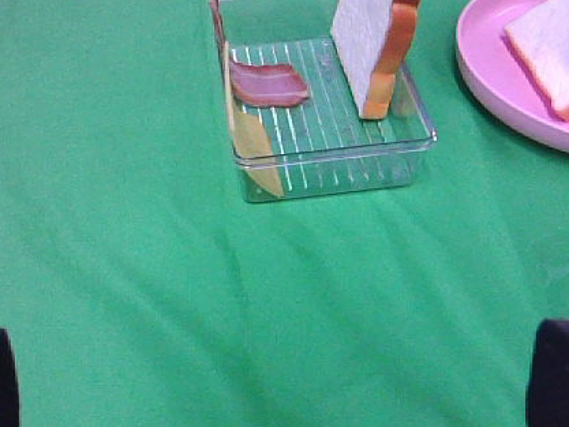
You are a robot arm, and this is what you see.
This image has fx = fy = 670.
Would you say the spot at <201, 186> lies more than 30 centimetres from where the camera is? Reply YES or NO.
YES
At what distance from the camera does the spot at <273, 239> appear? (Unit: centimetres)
44.4 centimetres
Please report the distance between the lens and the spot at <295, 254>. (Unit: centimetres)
43.7 centimetres
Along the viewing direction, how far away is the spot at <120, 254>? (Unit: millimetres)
434 millimetres
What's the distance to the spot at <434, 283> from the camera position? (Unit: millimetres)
426 millimetres
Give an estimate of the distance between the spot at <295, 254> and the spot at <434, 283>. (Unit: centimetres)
8.9 centimetres
